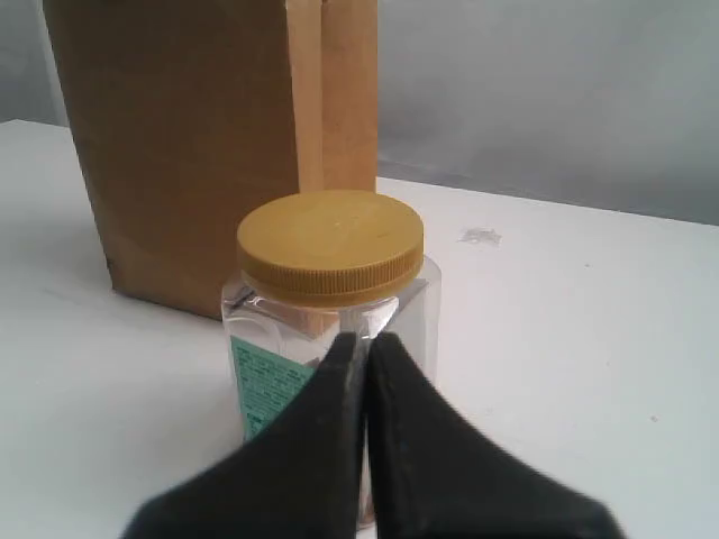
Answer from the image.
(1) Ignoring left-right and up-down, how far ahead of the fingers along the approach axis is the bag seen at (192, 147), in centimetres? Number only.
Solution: 30.1
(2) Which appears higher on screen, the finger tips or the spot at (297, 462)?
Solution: The finger tips
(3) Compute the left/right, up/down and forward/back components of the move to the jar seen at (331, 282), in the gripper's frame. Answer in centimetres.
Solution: left: 1.1, down: 2.3, forward: 11.6
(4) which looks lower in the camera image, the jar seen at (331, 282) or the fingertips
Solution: The fingertips
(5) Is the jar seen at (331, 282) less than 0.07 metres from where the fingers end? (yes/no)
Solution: No
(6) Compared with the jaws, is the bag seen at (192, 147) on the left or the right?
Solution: left
